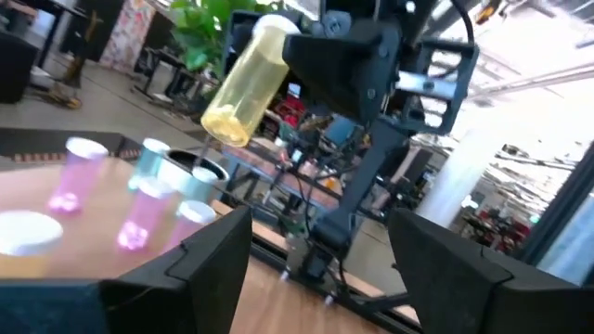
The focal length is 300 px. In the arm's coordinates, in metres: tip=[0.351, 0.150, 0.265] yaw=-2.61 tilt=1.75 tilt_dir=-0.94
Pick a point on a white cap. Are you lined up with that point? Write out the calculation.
White cap: pixel (32, 232)
Spot straight below the gripper: below the image
Gap right in the image ~ -0.113 m
Gap up in the image ~ 0.026 m
Image right, in the arm's axes = (cos(yaw), sin(yaw)) = (cos(-2.61), sin(-2.61)) = (-0.862, -0.507)
Image up, in the arm's axes = (-sin(yaw), cos(yaw)) = (0.507, -0.862)
Move = gap right * image right + gap up * image up = -0.113 * (-0.862, -0.507) + 0.026 * (0.507, -0.862) = (0.111, 0.035) m
New position = tip + move = (0.351, 0.150) + (0.111, 0.035) = (0.462, 0.185) m
Distance to move = sqrt(0.111**2 + 0.035**2) = 0.116 m
Lined up (within 0.02 m)? 0.116 >= 0.02, so no
